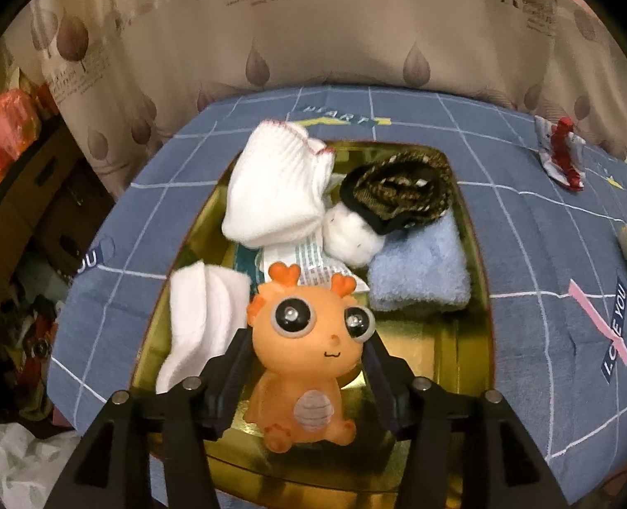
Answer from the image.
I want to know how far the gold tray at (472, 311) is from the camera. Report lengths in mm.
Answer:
Approx. 116 millimetres
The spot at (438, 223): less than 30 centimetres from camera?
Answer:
Yes
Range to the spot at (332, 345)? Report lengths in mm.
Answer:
Approx. 94 millimetres
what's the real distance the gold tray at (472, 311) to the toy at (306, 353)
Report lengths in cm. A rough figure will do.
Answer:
Approx. 9 centimetres
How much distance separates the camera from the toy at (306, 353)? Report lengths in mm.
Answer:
Approx. 92 millimetres
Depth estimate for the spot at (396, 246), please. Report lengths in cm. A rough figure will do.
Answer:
Approx. 15 centimetres
